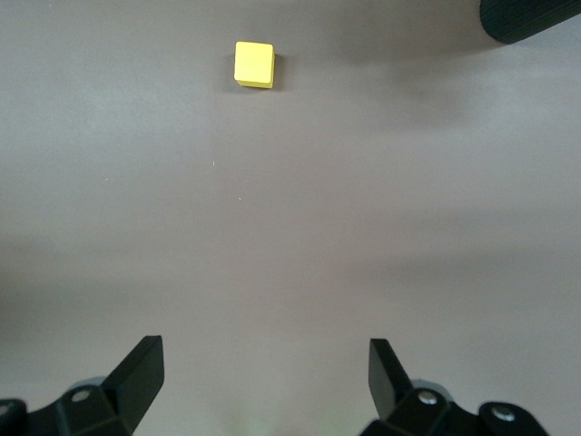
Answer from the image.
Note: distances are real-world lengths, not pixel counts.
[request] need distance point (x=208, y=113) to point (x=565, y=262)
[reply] approximately 62.2 centimetres
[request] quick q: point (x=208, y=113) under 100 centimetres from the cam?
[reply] yes
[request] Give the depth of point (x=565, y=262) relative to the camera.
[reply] approximately 57.2 centimetres
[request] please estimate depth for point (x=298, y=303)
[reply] approximately 59.4 centimetres
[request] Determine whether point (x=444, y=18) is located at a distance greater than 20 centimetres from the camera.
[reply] yes
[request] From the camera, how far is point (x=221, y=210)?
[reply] approximately 56.0 centimetres
